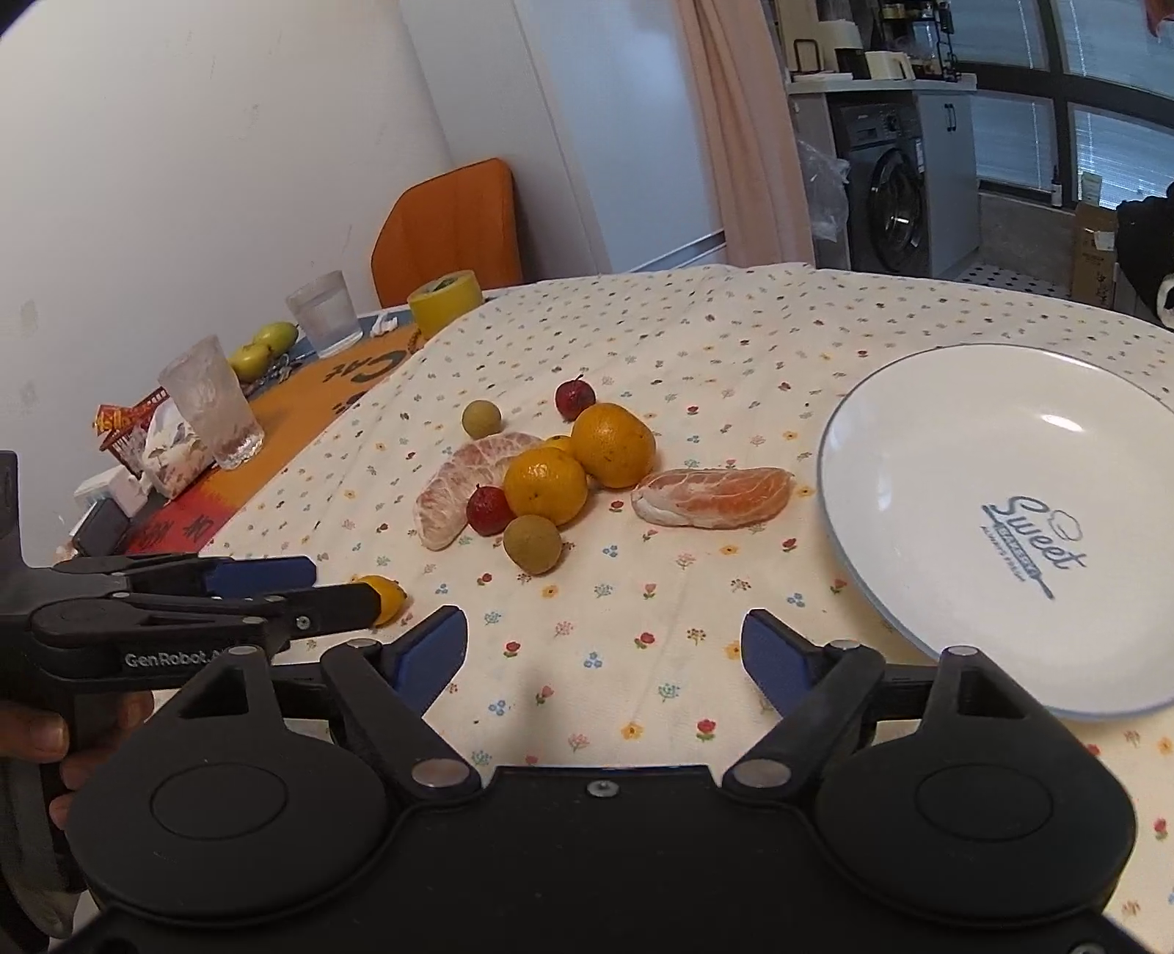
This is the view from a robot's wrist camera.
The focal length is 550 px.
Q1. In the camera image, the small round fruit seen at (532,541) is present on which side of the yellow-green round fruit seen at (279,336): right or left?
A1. right

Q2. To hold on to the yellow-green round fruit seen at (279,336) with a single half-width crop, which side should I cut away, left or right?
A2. right

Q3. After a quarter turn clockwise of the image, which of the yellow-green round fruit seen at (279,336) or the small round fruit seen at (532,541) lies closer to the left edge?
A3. the small round fruit

